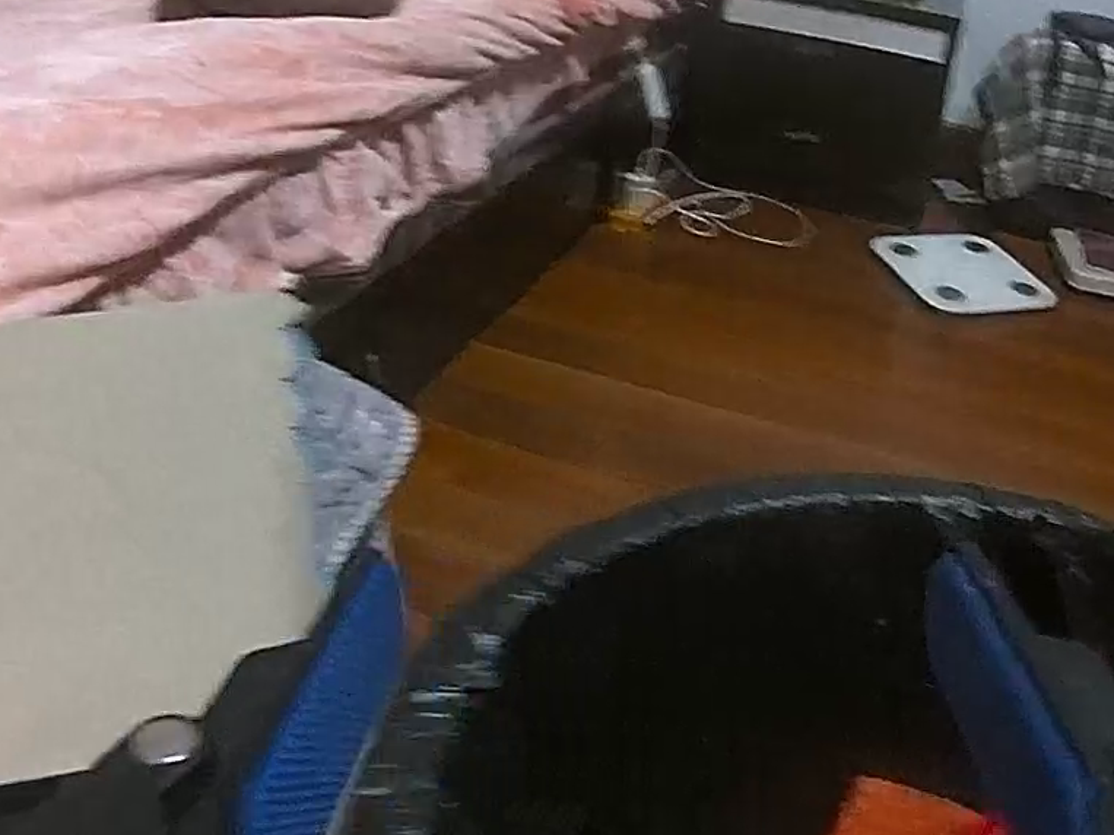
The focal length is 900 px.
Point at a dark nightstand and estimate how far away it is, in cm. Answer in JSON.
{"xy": [815, 94], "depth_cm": 176.6}
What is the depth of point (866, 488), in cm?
33.3
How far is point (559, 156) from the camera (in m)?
1.433
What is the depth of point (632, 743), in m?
0.286
